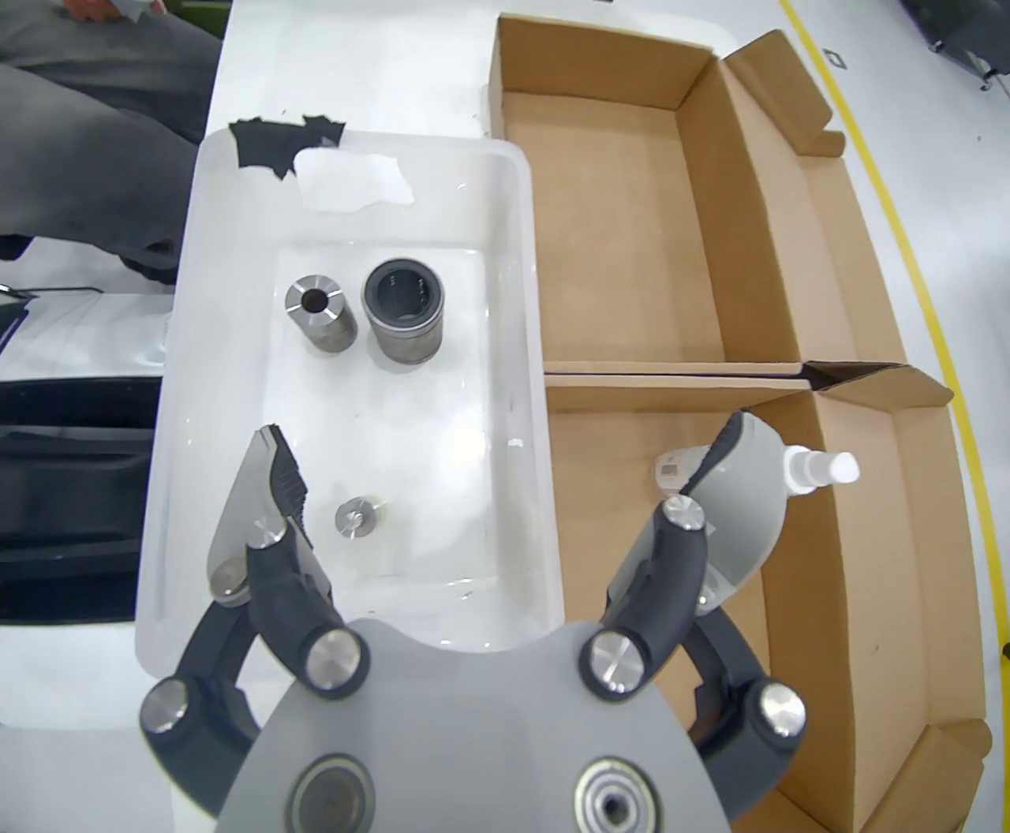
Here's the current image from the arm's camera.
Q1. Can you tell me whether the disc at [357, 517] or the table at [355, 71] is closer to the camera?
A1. The disc.

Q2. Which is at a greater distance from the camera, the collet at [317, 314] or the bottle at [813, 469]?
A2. The collet.

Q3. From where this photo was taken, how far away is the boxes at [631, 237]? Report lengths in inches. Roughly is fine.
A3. 14 inches.

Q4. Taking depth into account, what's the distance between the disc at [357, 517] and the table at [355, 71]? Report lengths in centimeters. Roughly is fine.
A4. 42 centimeters.

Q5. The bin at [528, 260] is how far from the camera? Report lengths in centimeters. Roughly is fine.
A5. 22 centimeters.

